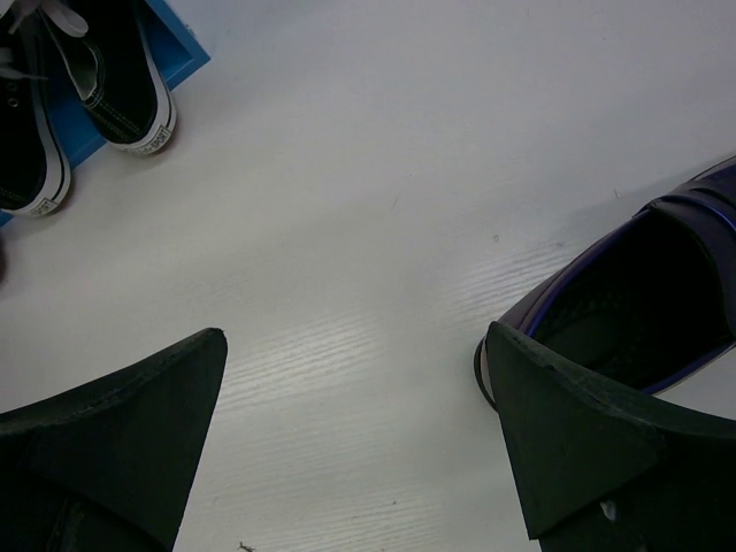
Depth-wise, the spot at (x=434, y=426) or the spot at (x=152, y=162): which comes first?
The spot at (x=434, y=426).
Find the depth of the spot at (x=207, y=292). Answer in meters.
Approx. 0.373 m.
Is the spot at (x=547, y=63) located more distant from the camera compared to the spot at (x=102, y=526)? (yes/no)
Yes.
